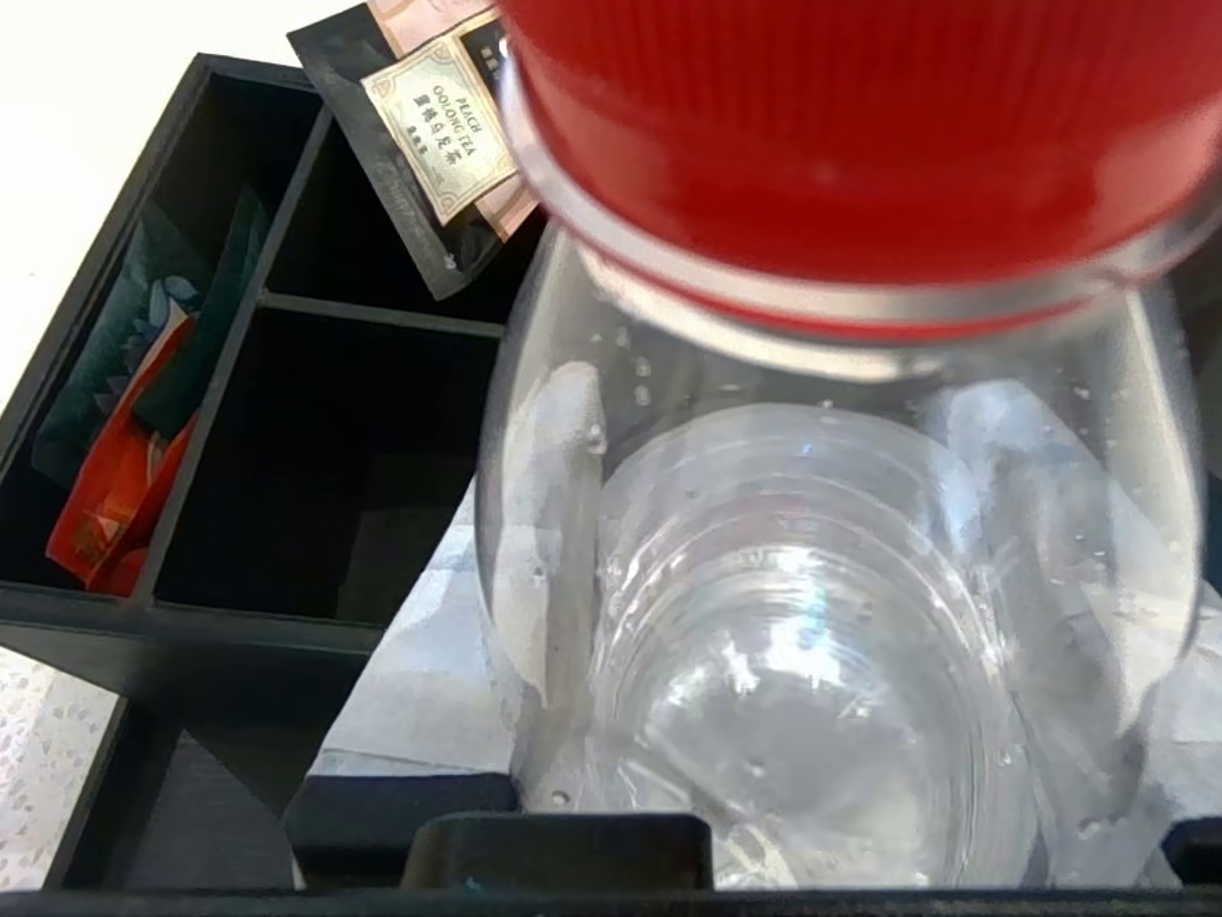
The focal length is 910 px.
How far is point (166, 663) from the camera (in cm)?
19.4
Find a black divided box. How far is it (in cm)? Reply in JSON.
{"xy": [324, 477], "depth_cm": 25.0}
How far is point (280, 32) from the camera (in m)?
0.454
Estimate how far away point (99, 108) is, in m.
0.436
